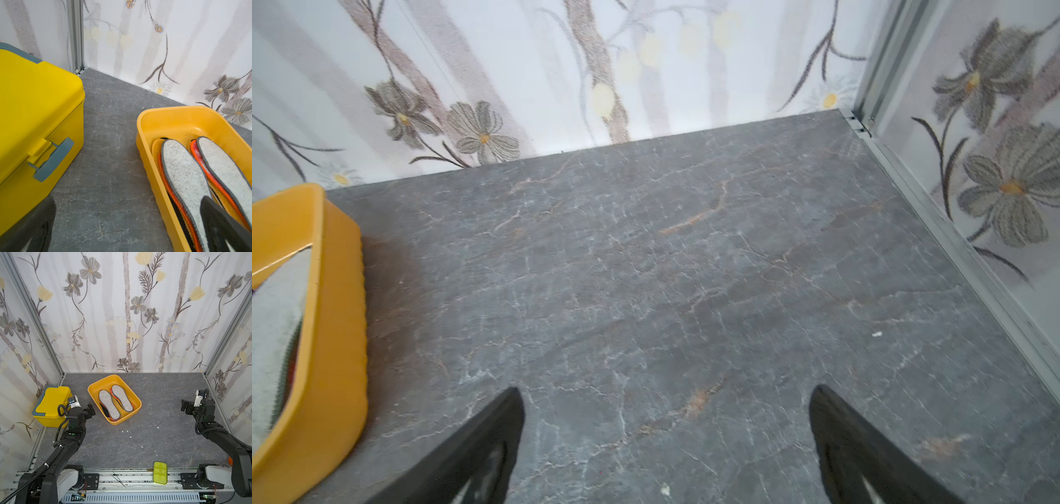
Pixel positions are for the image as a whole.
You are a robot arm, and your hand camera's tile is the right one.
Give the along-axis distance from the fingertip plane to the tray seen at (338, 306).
Around 15 centimetres forward.
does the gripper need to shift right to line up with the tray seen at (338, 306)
No
